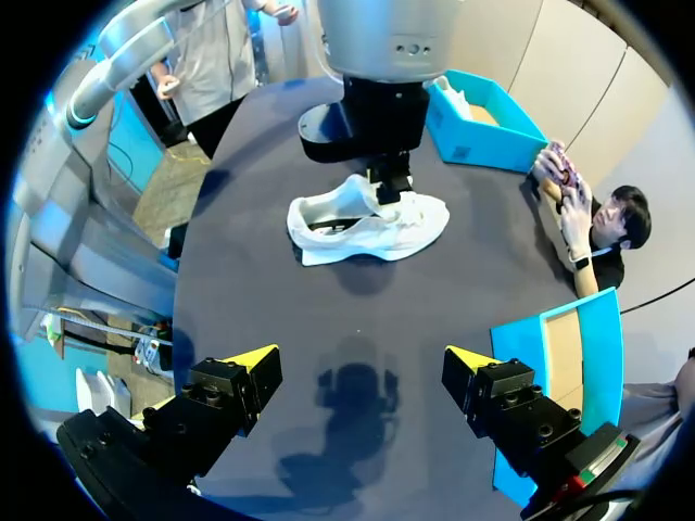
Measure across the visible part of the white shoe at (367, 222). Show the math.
Physical span ≈ 12.5 cm
Endpoints: (365, 178), (370, 254)
Span in pixels = sqrt((370 - 365)^2 + (254 - 178)^2) = 76 px
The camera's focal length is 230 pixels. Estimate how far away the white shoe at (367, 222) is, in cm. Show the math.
Depth = focal length * physical span / span in pixels = 230 * 12.5 / 76 = 37.8 cm
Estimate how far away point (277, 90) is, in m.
0.659
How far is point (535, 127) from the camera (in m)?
0.420
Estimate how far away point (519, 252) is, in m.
0.430
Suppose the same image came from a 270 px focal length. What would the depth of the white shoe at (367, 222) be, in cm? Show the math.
Depth = focal length * physical span / span in pixels = 270 * 12.5 / 76 = 44.4 cm
